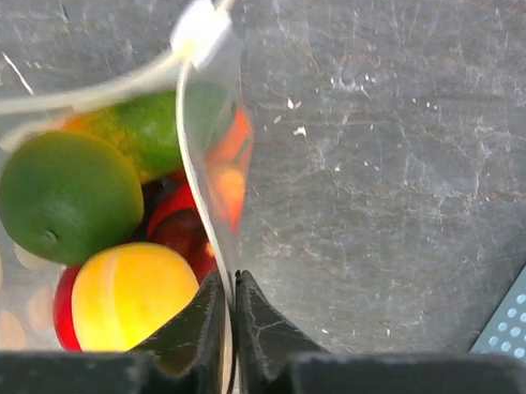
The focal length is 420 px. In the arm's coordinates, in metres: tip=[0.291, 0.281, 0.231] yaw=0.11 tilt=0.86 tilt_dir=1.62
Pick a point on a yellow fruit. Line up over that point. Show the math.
Yellow fruit: at (133, 286)
Where the gripper would land: (215, 240)
Offset right in the picture ≈ -0.040 m
Offset up in the picture ≈ -0.009 m
Picture right, in the arm's axes = (cos(yaw), sin(yaw)) = (cos(0.11), sin(0.11)) = (0.994, 0.110)
Picture up, in the arm's axes = (-sin(yaw), cos(yaw)) = (-0.110, 0.994)
Move = offset right * picture right + offset up * picture up = -0.040 * (0.994, 0.110) + (-0.009) * (-0.110, 0.994) = (-0.039, -0.013) m
New position = tip + move = (0.291, 0.281) + (-0.039, -0.013) = (0.252, 0.268) m
Distance to move = sqrt((-0.039)^2 + (-0.013)^2) = 0.041 m
Lined up before moving (within 0.02 m)? 0.041 >= 0.02, so no
